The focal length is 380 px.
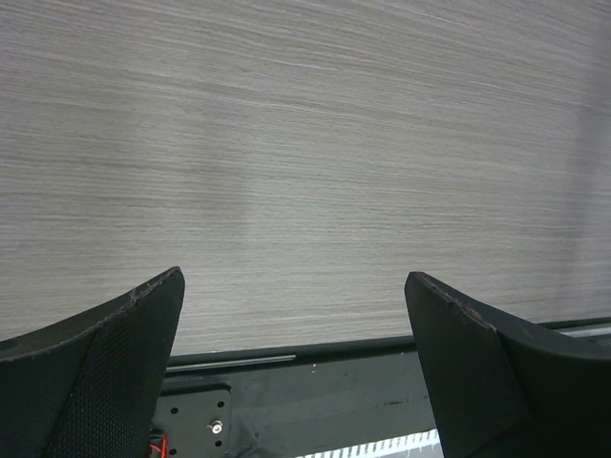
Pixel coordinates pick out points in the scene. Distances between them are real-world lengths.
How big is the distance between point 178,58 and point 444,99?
0.260m

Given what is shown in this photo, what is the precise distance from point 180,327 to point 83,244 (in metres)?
0.104

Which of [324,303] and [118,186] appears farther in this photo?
[324,303]

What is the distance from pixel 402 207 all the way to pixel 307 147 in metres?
0.120

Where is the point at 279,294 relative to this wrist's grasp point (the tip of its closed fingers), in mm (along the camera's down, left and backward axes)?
(41, 22, -203)

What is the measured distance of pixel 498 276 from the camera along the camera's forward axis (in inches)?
17.94

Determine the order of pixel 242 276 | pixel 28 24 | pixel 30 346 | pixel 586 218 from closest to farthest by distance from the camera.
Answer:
pixel 30 346, pixel 28 24, pixel 242 276, pixel 586 218

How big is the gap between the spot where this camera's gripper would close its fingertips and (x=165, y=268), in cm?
19.8

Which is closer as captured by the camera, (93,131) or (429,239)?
(93,131)

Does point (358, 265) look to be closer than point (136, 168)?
No

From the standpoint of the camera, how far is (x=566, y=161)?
0.466 m

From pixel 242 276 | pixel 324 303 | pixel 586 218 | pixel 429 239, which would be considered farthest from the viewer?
pixel 586 218

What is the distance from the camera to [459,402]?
10.1 cm

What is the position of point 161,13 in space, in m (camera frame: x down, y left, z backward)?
(-0.163, 0.108, -0.278)

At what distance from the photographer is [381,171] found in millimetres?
370

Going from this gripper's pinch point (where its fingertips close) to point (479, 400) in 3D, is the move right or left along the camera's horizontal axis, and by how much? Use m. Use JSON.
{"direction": "right", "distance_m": 0.045}

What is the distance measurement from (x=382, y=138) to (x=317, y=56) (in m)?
0.097

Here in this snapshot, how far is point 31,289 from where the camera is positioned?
0.909 ft

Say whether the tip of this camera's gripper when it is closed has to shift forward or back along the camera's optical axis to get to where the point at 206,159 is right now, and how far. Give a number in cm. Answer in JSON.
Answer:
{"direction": "forward", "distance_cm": 15.8}

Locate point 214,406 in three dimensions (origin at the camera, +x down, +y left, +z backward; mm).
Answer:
(162, 85, -343)

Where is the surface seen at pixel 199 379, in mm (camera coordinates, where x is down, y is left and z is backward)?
(133, 97, -335)

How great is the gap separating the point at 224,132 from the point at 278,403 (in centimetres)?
26.1

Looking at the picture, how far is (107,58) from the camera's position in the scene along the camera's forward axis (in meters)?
0.270

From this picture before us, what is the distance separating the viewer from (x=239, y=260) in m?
0.332

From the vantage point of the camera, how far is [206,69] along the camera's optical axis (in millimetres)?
296

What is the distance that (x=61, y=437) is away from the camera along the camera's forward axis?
0.072 m

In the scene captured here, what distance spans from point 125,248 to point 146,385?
21.1cm
